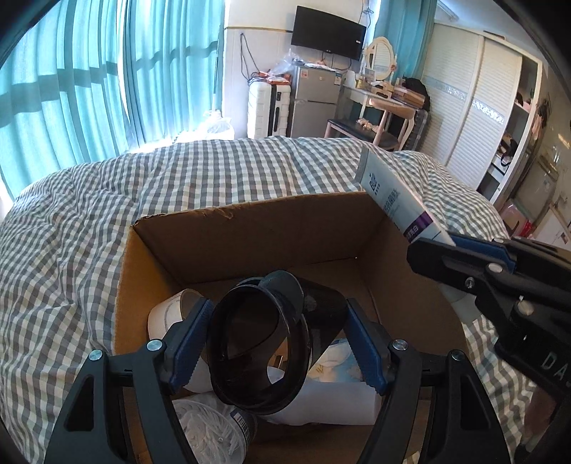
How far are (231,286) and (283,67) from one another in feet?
6.285

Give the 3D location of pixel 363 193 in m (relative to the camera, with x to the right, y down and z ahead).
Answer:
(0.068, -0.040, 0.160)

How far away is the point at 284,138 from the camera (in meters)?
0.442

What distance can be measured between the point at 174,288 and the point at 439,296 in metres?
0.228

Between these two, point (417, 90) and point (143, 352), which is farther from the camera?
point (417, 90)

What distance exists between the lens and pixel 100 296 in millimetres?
180

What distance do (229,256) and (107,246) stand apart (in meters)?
0.195

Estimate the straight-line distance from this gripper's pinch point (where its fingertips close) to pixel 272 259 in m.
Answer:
0.085

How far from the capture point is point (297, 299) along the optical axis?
0.274 feet

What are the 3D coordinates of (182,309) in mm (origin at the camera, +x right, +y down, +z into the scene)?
(-65, 45, 136)

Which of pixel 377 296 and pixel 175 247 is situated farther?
pixel 377 296

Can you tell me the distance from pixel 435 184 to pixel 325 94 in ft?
5.042

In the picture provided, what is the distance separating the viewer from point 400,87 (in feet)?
5.205

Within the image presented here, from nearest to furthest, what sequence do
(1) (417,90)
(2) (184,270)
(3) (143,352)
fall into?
(3) (143,352) < (2) (184,270) < (1) (417,90)

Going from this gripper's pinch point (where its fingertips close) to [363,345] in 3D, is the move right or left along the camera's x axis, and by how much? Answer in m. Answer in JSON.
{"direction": "right", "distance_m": 0.037}

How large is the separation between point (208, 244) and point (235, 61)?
6.695ft

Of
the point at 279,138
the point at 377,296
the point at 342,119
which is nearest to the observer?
the point at 377,296

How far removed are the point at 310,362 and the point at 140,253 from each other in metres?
0.133

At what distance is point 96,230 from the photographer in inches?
9.81

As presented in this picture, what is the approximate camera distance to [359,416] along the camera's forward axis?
105 mm

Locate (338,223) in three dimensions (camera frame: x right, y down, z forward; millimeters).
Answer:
(53, -18, 184)

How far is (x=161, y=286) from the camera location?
16.5 centimetres

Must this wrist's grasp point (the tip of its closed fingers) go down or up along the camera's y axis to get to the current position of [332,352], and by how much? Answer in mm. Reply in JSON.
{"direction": "down", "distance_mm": 59}

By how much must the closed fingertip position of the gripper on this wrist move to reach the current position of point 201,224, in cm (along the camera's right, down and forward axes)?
(-5.4, -4.9, 1.9)

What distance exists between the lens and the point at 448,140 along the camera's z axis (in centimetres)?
168.1

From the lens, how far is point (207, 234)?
15.9cm
